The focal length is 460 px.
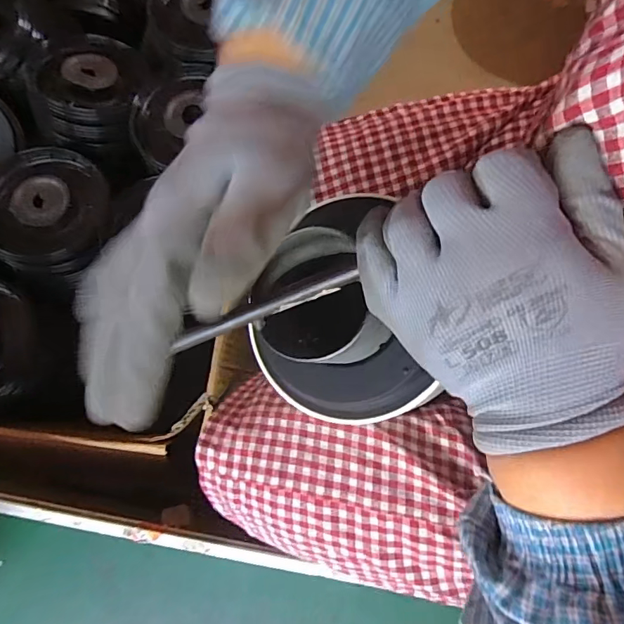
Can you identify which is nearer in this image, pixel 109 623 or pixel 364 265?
pixel 364 265

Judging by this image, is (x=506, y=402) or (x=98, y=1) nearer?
(x=506, y=402)

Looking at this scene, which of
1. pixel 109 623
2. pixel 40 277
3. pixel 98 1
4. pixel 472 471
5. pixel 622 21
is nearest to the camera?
pixel 622 21

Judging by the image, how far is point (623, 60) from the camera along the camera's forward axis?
0.521 ft

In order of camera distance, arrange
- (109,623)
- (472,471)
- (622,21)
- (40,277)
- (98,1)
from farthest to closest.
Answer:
(98,1) → (40,277) → (109,623) → (472,471) → (622,21)

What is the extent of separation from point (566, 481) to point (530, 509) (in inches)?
0.78

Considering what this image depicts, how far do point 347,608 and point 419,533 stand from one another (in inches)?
5.00

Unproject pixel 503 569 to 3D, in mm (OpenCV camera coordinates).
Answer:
(83, 111, 204)

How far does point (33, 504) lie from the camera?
0.40 meters

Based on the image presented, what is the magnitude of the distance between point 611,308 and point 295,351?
17.9 centimetres

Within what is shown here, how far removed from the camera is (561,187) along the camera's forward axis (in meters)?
0.18

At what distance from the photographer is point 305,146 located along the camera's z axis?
187 millimetres

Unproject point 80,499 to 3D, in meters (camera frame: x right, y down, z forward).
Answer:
(-0.277, 0.224, 0.560)

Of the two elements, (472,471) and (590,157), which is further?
(472,471)

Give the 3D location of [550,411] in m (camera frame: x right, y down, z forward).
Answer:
(0.093, 0.038, 0.180)

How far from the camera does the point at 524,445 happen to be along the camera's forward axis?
0.612 feet

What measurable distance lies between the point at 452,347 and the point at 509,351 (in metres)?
0.02

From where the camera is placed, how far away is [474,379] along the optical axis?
0.19 metres

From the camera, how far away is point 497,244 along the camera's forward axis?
17.0 cm

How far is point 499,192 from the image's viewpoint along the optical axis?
173mm

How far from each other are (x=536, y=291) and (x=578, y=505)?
0.08 m

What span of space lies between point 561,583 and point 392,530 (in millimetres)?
150

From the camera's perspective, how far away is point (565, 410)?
17.9 cm
